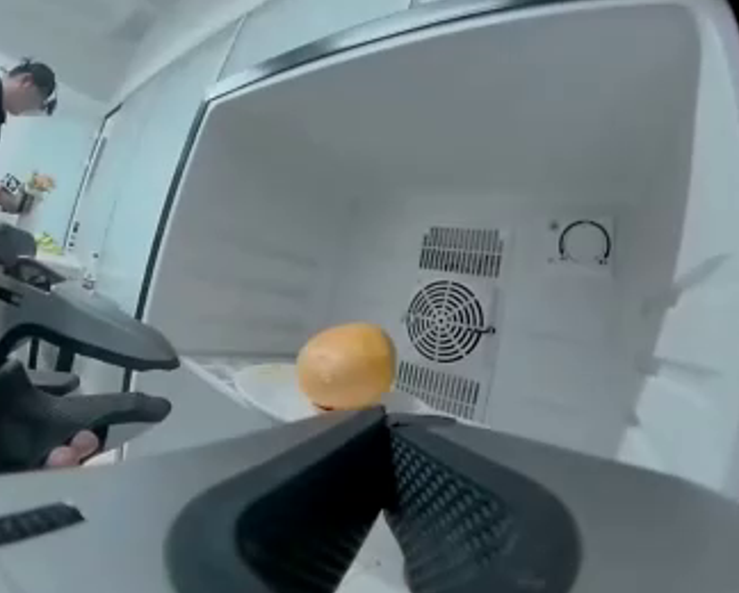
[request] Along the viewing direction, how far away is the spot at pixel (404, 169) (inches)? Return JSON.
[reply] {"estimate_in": 12.5}
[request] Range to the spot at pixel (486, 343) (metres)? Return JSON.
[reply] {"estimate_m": 0.310}
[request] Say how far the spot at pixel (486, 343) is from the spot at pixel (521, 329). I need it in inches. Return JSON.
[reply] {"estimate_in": 1.3}
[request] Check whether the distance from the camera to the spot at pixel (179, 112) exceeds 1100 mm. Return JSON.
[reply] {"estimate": true}
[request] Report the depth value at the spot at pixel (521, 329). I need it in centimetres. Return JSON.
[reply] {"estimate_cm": 29.5}
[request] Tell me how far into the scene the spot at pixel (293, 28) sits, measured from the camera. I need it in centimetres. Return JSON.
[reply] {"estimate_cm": 109.1}
